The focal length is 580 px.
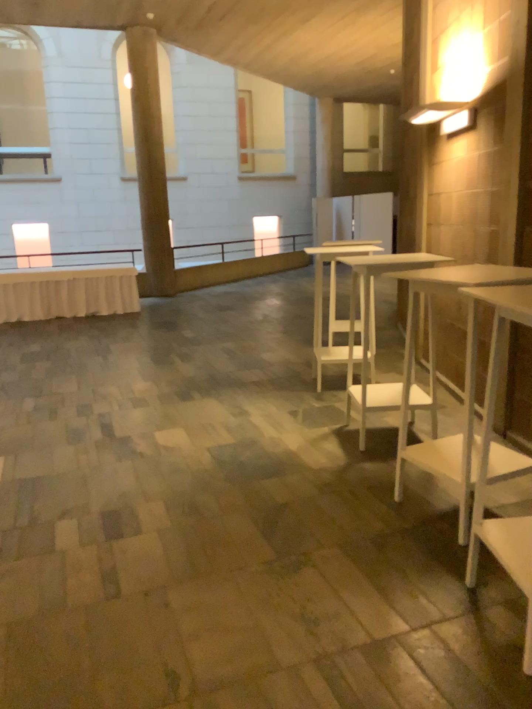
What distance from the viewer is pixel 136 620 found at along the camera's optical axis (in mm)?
2160

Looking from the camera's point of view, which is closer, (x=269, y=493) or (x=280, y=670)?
(x=280, y=670)

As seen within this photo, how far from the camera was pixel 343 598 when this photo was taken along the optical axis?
2242mm

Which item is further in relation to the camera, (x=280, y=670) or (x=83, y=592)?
(x=83, y=592)

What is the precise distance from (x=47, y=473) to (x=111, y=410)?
112cm

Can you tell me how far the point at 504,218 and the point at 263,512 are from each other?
7.65 ft

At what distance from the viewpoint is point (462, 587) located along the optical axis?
2.26 metres

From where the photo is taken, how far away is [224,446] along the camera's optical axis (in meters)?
3.79

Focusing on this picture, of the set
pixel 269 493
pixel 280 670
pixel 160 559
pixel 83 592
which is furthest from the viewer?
pixel 269 493

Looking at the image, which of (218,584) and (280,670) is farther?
(218,584)

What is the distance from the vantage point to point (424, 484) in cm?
288

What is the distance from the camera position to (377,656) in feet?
6.40

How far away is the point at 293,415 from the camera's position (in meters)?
4.30

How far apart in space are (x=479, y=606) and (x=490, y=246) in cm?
244

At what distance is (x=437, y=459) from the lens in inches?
110

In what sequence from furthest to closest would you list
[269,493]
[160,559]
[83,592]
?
[269,493], [160,559], [83,592]

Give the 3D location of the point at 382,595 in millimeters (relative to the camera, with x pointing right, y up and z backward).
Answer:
(456, -965, -2250)

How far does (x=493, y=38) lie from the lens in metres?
3.47

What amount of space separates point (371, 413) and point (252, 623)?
1904 millimetres

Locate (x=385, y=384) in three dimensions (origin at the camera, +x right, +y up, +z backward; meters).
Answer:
(0.83, -0.26, -3.99)

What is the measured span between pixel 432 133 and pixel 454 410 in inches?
99.9

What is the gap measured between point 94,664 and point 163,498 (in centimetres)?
118

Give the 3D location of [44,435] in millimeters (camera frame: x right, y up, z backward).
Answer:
(-1553, -621, -4086)
